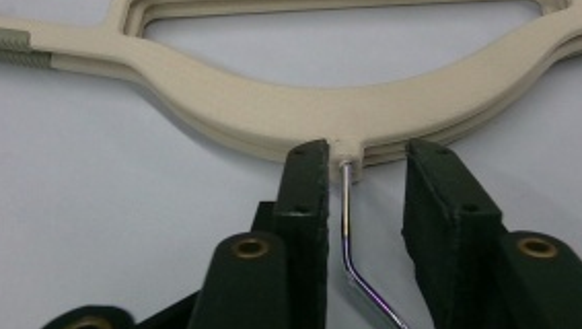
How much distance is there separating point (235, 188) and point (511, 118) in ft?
0.277

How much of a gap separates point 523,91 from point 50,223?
5.66 inches

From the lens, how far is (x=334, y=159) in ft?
0.377

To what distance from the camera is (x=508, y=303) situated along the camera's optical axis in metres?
0.063

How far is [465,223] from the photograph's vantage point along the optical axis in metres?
0.069

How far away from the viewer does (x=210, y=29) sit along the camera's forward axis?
6.42 inches

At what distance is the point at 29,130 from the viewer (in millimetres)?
150

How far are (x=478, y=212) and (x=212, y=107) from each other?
8.9 cm

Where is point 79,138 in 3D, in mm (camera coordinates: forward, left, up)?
(146, 66, 8)

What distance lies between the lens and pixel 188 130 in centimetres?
14.2

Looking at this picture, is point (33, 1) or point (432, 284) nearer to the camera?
point (432, 284)

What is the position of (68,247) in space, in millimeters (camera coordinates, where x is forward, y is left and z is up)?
(128, 60, -23)

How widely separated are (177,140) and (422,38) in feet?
0.288

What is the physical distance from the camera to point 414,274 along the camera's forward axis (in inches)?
4.38

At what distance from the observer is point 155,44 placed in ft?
0.487

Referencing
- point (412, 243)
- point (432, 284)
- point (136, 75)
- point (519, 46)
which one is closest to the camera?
point (432, 284)

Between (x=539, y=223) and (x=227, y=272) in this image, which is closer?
(x=227, y=272)
